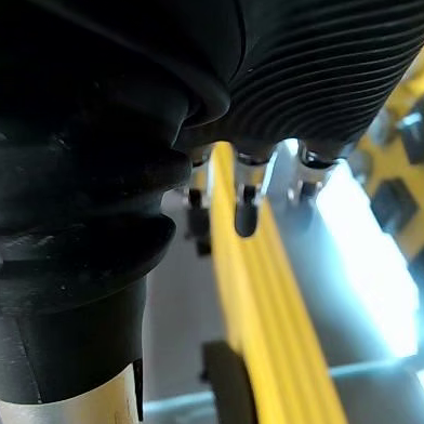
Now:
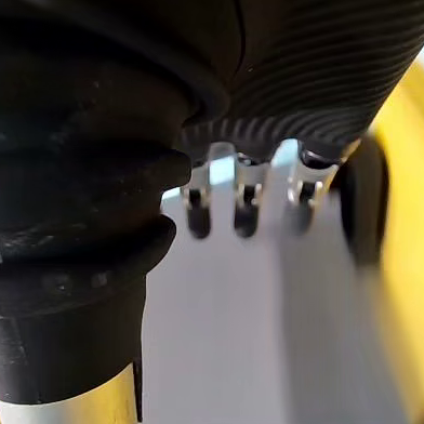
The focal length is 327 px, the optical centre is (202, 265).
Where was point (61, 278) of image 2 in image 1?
on the gripper
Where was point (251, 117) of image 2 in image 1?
on the gripper
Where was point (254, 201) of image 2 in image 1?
on the gripper
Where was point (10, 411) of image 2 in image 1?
on the gripper
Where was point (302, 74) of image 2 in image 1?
on the gripper
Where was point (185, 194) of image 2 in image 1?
on the gripper
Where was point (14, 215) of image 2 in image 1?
on the gripper
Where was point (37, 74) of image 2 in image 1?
on the gripper
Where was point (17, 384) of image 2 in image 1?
on the gripper
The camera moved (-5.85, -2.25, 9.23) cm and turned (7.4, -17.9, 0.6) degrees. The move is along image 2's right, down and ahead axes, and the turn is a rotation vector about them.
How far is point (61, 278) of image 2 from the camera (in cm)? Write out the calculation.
In image 1: it moves with the camera, so can't triangulate
Depth: about 5.9 cm
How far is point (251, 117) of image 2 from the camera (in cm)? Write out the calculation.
In image 1: it moves with the camera, so can't triangulate
Depth: about 8.8 cm
